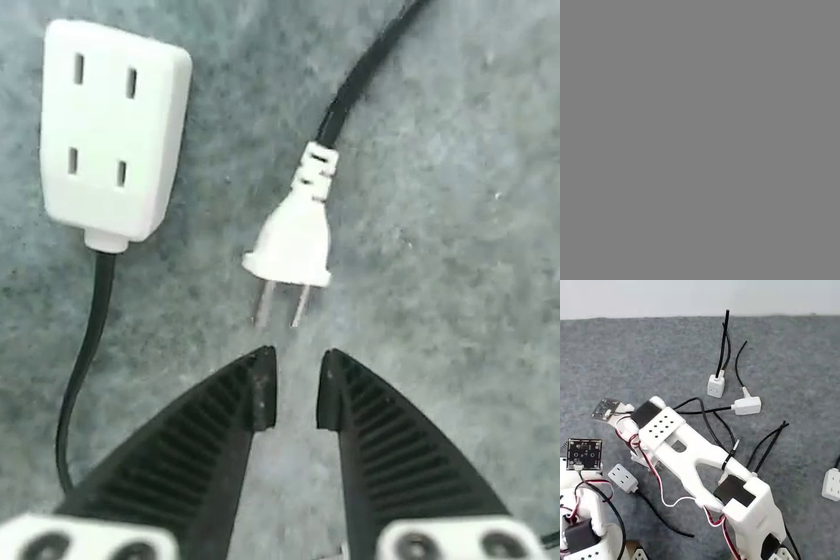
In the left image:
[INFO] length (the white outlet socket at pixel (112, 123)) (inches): 2.3
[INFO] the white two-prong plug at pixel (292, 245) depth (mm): 146
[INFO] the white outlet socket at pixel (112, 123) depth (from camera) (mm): 127
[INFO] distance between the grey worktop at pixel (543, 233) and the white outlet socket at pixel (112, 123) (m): 0.123
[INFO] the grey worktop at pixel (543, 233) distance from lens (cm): 15.7
